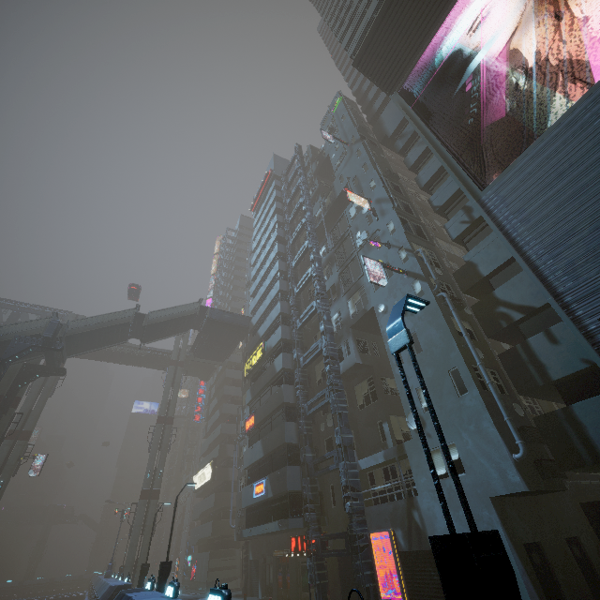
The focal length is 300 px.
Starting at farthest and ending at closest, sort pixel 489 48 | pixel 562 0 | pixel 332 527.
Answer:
1. pixel 489 48
2. pixel 562 0
3. pixel 332 527

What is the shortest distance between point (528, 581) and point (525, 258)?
38.0 feet

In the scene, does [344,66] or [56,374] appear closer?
[56,374]

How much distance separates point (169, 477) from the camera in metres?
74.9

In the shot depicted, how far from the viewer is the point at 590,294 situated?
9.58 m

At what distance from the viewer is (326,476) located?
2145 cm

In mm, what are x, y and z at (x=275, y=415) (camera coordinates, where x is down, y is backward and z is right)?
(9805, -25406, -2104)

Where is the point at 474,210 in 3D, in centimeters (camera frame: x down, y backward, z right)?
(-531, -1778, 1036)

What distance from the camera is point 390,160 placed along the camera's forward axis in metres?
37.6

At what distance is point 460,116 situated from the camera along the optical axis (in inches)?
1527

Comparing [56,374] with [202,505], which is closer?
[56,374]

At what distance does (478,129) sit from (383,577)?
43.4 m

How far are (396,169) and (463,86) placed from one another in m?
16.7

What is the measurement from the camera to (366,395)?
22.4m

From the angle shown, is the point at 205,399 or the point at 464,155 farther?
the point at 205,399

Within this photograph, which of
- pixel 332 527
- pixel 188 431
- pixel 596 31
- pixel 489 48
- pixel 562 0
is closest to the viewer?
pixel 332 527

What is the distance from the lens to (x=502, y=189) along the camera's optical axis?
13.2m

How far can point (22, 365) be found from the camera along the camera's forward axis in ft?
96.9

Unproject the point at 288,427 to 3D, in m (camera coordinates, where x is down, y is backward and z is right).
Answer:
(9.66, -22.66, -0.89)

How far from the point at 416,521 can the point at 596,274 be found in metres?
13.1

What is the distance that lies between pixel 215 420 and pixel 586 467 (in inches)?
1859

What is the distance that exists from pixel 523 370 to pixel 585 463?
3.76 metres

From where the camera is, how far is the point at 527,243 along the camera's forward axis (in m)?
11.7
